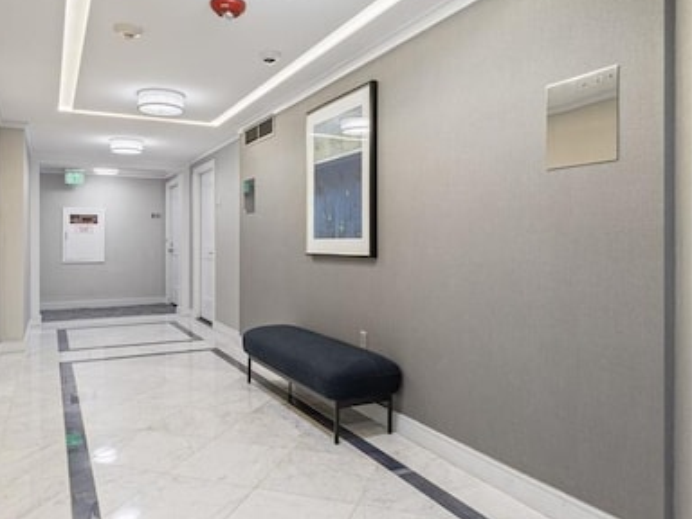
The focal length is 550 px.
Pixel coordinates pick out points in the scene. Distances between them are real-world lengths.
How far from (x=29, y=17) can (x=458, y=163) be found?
8.45 feet

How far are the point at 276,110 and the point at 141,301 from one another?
646cm

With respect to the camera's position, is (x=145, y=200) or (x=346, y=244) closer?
(x=346, y=244)

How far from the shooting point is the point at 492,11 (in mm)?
2783

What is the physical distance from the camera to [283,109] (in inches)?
202

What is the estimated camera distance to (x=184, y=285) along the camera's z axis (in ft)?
28.9

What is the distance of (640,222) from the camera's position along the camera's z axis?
82.3 inches

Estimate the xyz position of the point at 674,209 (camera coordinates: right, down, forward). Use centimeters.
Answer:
(118, -18, 204)

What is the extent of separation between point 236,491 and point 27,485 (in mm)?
1035

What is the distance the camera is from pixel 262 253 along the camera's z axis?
5.68 m

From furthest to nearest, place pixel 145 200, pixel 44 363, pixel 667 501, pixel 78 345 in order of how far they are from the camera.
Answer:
pixel 145 200 > pixel 78 345 > pixel 44 363 > pixel 667 501

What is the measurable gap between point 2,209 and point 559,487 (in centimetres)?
596

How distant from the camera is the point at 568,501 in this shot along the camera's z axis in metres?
2.36

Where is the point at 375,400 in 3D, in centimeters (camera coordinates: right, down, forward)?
(18, 88, 342)

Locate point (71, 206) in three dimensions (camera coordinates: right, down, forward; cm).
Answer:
(-494, -95, 974)

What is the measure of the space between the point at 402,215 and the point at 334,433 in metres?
1.41

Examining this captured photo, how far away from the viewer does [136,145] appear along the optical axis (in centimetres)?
682

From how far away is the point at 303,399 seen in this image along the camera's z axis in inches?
166

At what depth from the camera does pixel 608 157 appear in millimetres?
2217

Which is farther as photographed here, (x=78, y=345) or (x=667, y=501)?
(x=78, y=345)

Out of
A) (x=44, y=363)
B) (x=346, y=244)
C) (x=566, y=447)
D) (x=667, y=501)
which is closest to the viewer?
(x=667, y=501)

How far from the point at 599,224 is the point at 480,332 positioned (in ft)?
2.82

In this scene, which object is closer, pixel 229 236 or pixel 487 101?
pixel 487 101
